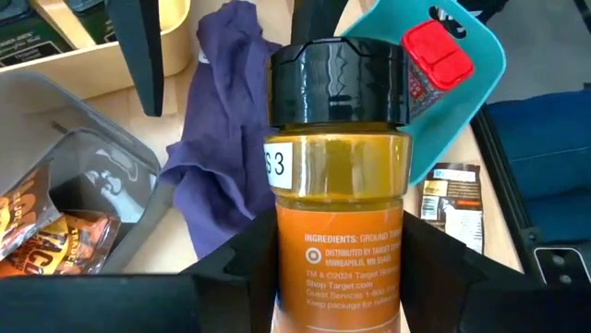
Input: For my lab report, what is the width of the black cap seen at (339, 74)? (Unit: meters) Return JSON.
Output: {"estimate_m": 0.021}
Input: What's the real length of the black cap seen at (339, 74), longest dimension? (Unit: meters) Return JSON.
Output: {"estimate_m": 0.038}
